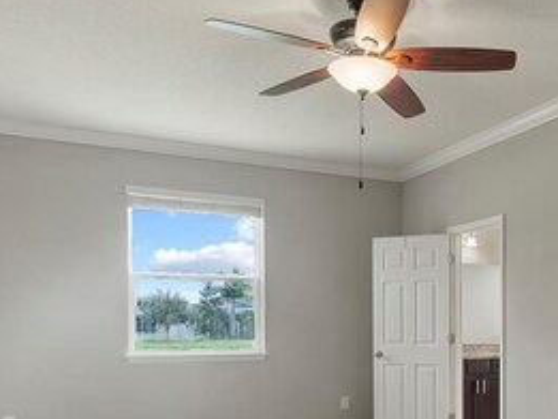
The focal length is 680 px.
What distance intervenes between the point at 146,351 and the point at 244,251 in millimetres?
1239

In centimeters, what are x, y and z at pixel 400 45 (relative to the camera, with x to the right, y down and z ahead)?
(70, -92, 396)

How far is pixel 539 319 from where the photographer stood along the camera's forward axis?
472 cm

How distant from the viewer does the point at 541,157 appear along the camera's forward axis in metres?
4.85

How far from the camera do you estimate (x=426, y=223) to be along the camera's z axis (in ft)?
21.4

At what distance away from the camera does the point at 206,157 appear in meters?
6.51

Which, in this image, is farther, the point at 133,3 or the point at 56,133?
the point at 56,133

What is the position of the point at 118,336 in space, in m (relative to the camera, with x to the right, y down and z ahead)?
(-1.29, 1.09, 6.09)

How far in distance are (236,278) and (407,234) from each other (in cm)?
177

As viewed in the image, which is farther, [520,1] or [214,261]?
[214,261]

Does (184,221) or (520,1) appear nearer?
(520,1)

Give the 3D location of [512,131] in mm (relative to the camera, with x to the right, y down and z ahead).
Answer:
(1813, -623, 5199)

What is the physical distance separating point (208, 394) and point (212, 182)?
1893mm

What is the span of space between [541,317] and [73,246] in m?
3.80

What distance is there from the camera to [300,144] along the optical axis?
6162 millimetres

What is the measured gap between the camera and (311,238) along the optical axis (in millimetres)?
6742

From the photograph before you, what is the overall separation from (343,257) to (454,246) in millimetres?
1223

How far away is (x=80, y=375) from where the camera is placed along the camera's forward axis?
5953 millimetres

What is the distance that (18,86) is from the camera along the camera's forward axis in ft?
16.8

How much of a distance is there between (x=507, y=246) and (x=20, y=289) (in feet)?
12.6

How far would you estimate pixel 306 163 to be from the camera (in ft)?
22.2
